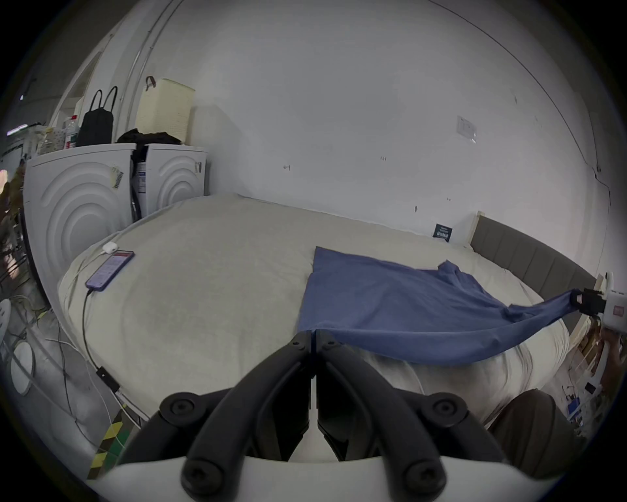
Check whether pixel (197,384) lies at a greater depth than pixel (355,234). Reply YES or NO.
NO.

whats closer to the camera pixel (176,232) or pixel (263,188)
Pixel (176,232).

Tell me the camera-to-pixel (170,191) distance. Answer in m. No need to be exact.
0.83 metres.

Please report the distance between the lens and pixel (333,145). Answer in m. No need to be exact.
1.13 metres.

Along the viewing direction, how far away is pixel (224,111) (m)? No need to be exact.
1.06 metres.

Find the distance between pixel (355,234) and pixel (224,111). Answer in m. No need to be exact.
1.37 metres.

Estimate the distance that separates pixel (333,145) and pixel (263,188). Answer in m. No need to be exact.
0.59 metres.

